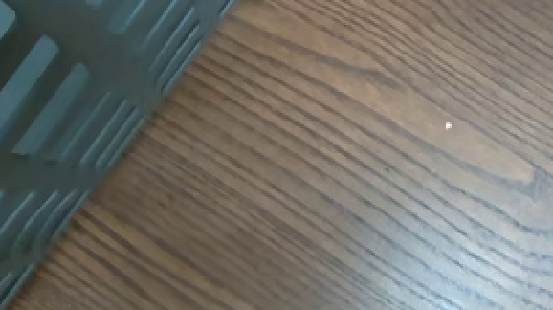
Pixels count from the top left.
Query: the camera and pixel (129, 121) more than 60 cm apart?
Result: No.
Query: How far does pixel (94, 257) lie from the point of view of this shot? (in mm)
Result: 281 mm.
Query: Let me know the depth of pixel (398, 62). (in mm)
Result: 288 mm.
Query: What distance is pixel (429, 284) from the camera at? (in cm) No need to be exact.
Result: 28 cm.
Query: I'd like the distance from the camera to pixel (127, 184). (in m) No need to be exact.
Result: 0.28 m.
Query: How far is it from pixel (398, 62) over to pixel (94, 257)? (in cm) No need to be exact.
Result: 17 cm.
